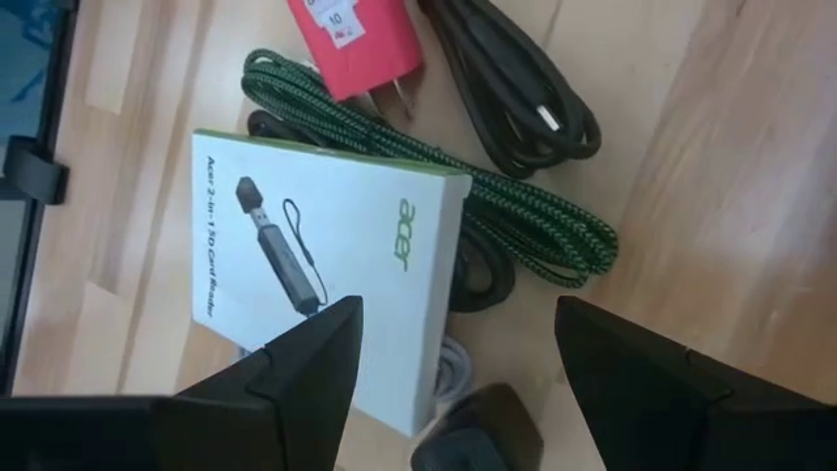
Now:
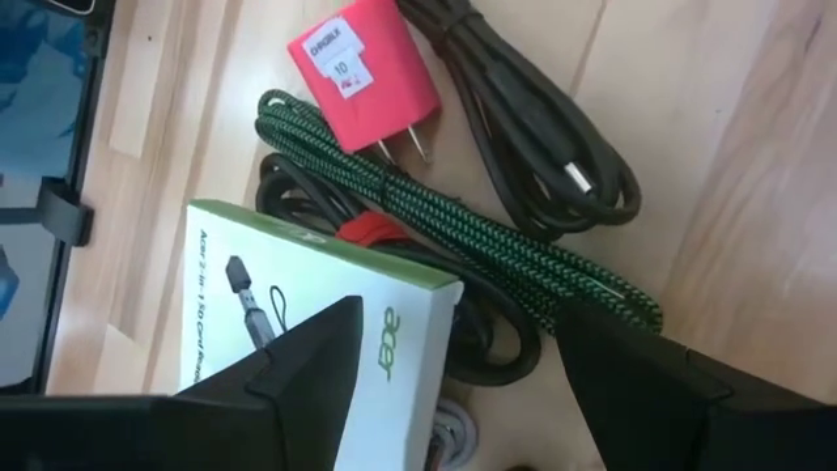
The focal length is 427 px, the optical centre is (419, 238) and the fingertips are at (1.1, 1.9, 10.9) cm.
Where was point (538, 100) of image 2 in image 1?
[512, 48]
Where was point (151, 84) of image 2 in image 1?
[129, 40]
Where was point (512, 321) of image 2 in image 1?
[484, 253]
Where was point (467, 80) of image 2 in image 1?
[449, 32]
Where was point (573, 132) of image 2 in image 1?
[543, 78]
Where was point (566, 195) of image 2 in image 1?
[539, 132]
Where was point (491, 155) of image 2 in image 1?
[471, 100]
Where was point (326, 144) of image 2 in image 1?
[314, 97]
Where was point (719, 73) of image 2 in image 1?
[669, 32]
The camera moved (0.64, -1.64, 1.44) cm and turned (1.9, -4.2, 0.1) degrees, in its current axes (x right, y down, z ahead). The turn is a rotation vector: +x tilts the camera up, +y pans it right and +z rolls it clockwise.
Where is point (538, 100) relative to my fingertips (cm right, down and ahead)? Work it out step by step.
In image 1: (512, 48)
Lens distortion: small
Corrected for the turn = (512, 48) rotated by (-1.9, 4.2, -0.1) degrees = (543, 61)
Disparity in y = 61 - 100 = -39 px
Pixels from centre = 61 - 238 = -177 px
Depth = (focal length * move down - pixels from centre * move ahead) / disparity = (427 * (-1.64) - (-177) * 1.44) / (-39) = (-700.28 - (-254.88)) / (-39) = -445.4 / (-39) = 11.4 cm
Right of the camera = (x - centre x) * depth / focal length = (538 - 419) * 11.4 / 427 = 3.2 cm
Down from the camera = (y - centre y) * depth / focal length = (100 - 238) * 11.4 / 427 = -3.7 cm
Offset = (right, down, depth) - fingertips = (3.2, -3.7, 11.4) - (1.1, 1.9, 10.9) = (2.1, -5.6, 0.5) cm
Between the fingers? no
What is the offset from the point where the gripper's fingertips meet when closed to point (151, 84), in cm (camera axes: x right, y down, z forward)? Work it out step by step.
In image 1: (129, 40)
Lens distortion: small
Corrected for the turn = (129, 40) rotated by (-1.9, 4.2, -0.1) degrees = (176, 66)
Disparity in x = 176 - 151 = 25 px
Pixels from centre = 176 - 419 = -243 px
Depth = (focal length * move right - pixels from centre * move ahead) / disparity = (427 * 0.64 - (-243) * 1.44) / 25 = (273.28 - (-349.92)) / 25 = 623.2 / 25 = 24.9 cm
Right of the camera ≈ -15.9 cm
Down from the camera ≈ -9.1 cm
Offset = (right, down, depth) - fingertips = (-15.9, -9.1, 24.9) - (1.1, 1.9, 10.9) = (-17.0, -11.0, 14.0) cm
Between the fingers? no
